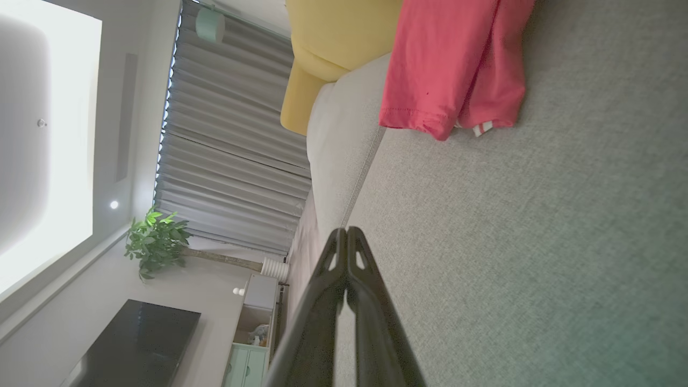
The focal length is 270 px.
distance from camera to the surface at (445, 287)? 17.6 cm
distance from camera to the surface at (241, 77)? 321.6 cm
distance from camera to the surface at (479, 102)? 16.9 cm
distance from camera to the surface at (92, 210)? 287.1 cm
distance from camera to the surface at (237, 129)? 345.2 cm
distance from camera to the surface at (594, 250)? 10.6 cm
